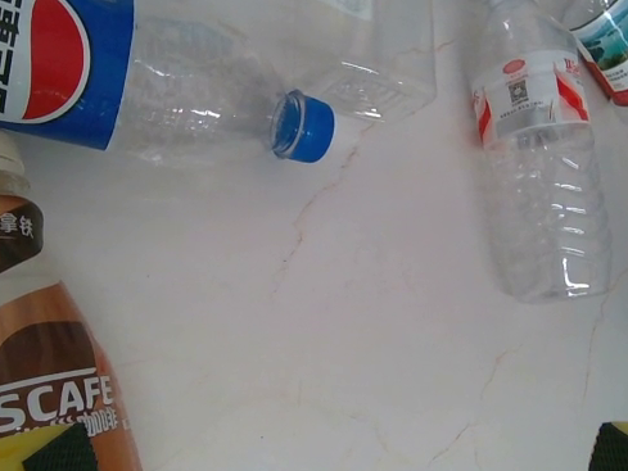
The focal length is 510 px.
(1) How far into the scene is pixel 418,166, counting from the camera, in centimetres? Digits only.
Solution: 31.5
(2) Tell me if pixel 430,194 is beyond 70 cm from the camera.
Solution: nope
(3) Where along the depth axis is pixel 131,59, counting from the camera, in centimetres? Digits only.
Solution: 17.7
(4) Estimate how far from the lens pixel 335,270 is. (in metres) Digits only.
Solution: 0.269
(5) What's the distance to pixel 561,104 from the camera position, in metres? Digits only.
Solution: 0.302
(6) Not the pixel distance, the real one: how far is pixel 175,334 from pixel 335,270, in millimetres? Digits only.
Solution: 91
